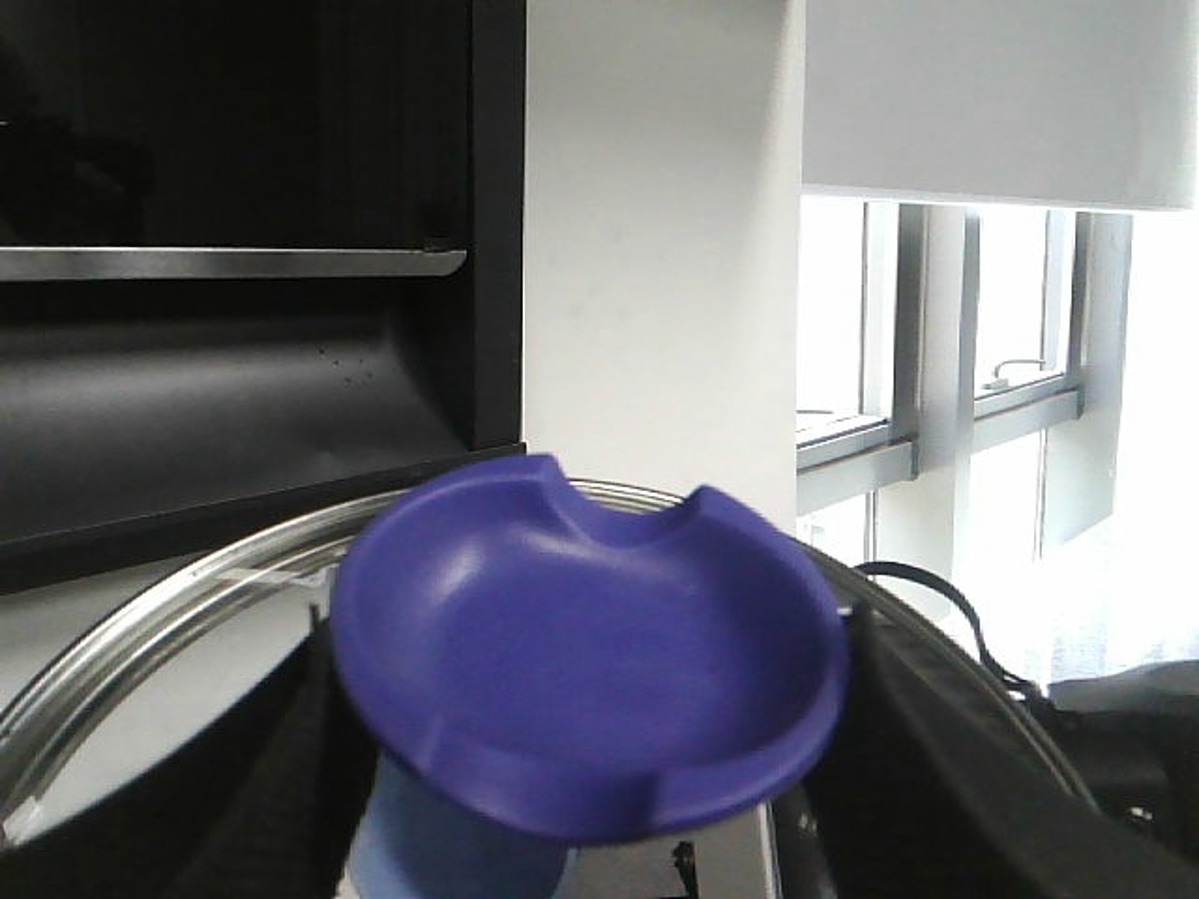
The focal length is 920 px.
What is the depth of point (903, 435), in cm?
170.4
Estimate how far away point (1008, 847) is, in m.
0.069
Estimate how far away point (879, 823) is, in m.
0.092
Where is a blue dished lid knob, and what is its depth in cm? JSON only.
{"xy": [592, 673], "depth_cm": 10.9}
